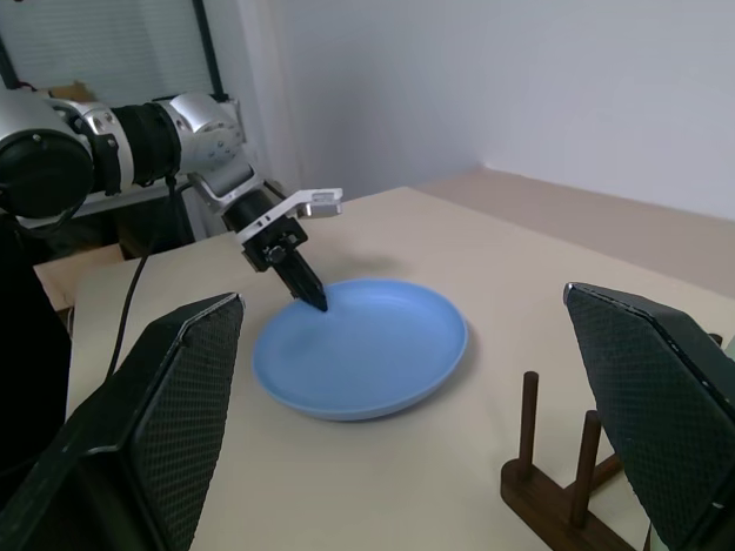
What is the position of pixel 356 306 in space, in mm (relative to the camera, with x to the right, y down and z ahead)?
(-12, 33, 511)

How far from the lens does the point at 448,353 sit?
399mm

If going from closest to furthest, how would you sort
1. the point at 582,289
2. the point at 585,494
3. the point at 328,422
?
the point at 582,289 < the point at 585,494 < the point at 328,422

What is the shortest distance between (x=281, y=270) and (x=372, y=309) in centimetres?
10.5

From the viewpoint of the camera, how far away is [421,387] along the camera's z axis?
36.7 centimetres

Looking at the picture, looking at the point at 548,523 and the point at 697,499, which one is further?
the point at 548,523

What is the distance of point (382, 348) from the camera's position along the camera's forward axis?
430mm

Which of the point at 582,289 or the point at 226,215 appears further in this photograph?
the point at 226,215

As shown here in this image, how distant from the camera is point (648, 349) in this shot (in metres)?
0.074

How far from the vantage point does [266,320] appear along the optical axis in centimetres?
50.7

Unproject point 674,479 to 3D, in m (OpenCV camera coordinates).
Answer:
(0.046, 0.031, 0.069)

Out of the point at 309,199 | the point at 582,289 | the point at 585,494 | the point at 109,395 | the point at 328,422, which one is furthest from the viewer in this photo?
the point at 309,199

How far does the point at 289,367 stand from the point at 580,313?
13.62 inches

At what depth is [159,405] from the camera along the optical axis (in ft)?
0.206

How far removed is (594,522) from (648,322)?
0.228 meters

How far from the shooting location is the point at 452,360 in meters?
0.386

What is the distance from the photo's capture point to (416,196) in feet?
2.903

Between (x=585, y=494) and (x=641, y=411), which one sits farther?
(x=585, y=494)

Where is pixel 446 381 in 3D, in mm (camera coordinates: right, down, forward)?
(65, 87, 383)

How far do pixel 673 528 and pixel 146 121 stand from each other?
1.403ft

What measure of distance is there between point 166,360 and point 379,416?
11.99 inches

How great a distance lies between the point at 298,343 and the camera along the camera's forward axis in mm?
452
